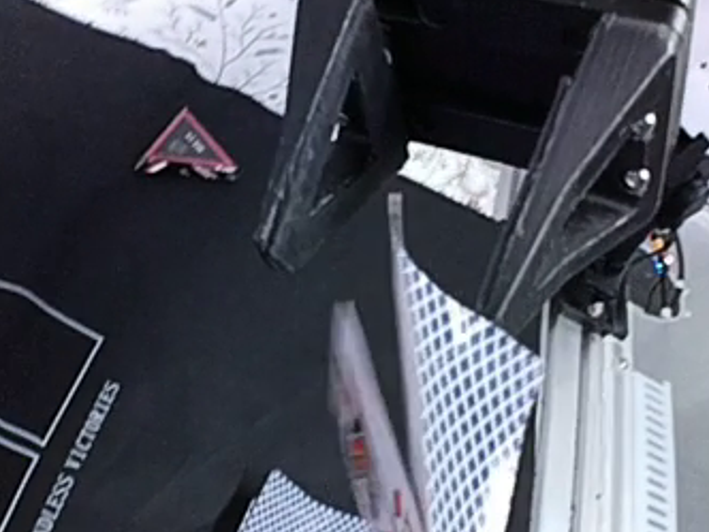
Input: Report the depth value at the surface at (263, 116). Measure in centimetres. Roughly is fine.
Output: 54 cm
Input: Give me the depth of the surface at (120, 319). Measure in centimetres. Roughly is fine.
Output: 37 cm
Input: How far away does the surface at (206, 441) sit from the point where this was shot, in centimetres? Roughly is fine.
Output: 35 cm
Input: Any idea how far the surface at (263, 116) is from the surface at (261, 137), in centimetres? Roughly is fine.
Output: 3 cm
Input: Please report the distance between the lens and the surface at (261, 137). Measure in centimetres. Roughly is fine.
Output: 52 cm
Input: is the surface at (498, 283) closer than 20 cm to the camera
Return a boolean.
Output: true
